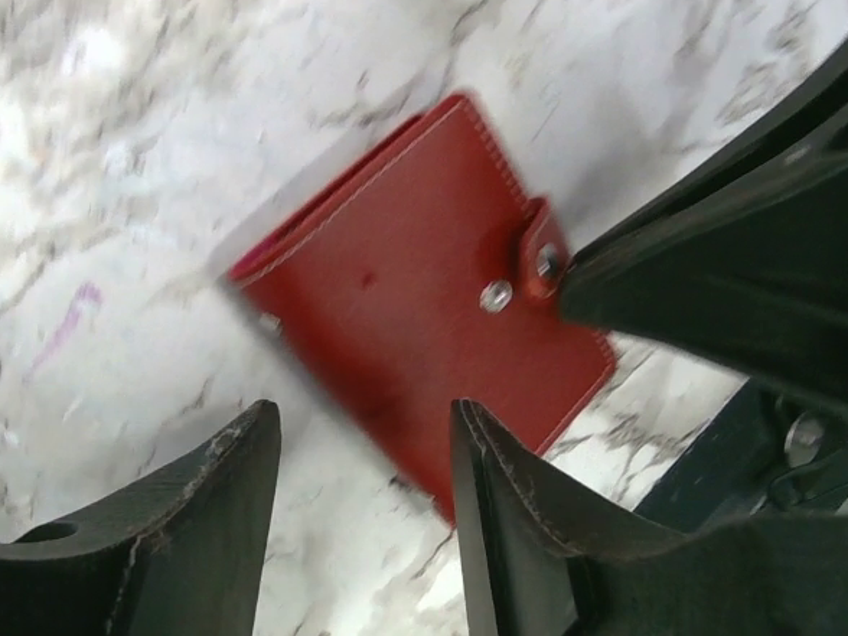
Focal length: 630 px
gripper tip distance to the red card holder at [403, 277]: 4cm
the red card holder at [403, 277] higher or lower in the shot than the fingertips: higher
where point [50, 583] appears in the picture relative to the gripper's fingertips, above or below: below
